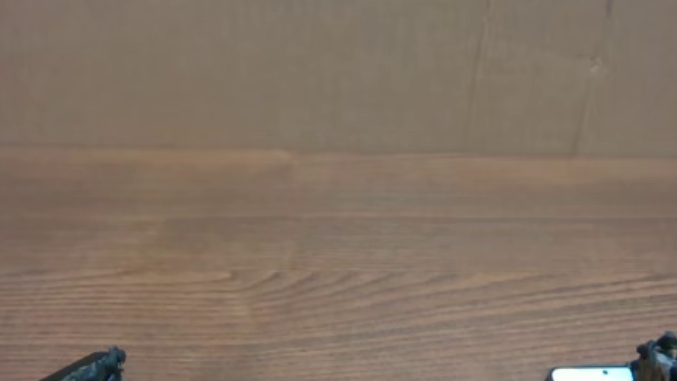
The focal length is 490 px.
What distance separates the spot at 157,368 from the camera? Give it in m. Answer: Roughly 0.314 meters
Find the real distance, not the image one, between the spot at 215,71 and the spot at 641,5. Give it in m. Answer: Roughly 0.502 meters
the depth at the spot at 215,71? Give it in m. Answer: Roughly 0.590 meters
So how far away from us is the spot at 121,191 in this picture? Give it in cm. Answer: Roughly 52.4 centimeters
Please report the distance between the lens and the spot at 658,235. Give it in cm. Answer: Roughly 46.0 centimeters
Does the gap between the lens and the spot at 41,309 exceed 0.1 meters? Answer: Yes
